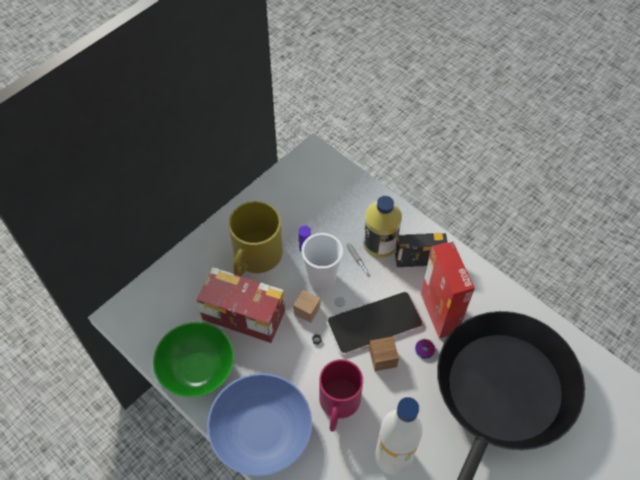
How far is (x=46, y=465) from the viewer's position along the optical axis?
1.936 metres

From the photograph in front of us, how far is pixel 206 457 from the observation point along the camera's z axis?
6.392ft

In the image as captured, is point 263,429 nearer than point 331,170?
Yes

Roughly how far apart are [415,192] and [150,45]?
1.283 metres

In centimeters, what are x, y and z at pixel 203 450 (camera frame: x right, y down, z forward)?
(-29.7, 53.7, 195.8)

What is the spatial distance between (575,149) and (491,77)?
390 mm

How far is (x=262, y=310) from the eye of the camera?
4.177 feet

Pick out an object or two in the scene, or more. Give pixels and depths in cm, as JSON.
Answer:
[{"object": "box", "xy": [417, 248], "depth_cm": 135.2}, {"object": "block", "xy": [307, 306], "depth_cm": 132.6}]

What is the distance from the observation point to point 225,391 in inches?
48.98

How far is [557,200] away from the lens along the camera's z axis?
236.5cm

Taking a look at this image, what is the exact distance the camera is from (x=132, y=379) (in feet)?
6.345

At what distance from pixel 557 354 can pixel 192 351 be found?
0.620m

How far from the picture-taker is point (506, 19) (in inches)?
109.47

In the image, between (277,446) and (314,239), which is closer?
(277,446)

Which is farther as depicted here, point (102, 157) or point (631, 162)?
point (631, 162)

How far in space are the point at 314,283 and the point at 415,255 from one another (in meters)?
0.187

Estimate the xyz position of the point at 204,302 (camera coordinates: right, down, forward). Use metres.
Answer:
(-0.193, 0.104, 1.282)

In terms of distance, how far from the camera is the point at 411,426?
1.056 m
